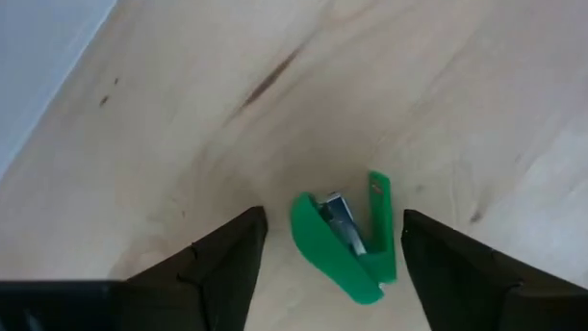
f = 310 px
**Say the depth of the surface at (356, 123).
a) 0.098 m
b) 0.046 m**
a

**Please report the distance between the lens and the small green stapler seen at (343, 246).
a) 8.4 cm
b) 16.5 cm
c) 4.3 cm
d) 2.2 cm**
a

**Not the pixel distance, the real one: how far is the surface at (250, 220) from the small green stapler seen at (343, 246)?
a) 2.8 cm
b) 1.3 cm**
a

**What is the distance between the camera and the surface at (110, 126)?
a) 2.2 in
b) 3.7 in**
b

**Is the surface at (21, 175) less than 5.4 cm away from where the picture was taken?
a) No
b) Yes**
a

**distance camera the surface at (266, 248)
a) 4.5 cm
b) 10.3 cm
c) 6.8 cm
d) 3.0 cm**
b

